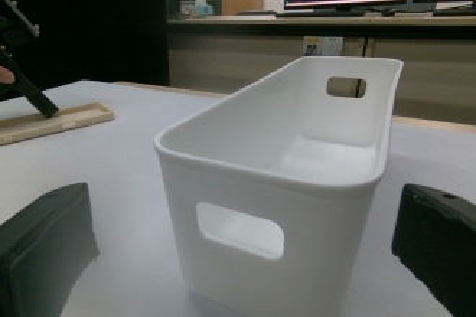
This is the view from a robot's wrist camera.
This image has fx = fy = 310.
Would you say the white bin is wider than 3 inches?
(A) Yes (B) No
Answer: A
how far away is the white bin from the camera in this shot
(A) 4.8 inches (B) 1.0 inches (C) 2.2 inches (D) 10.2 inches
Answer: A
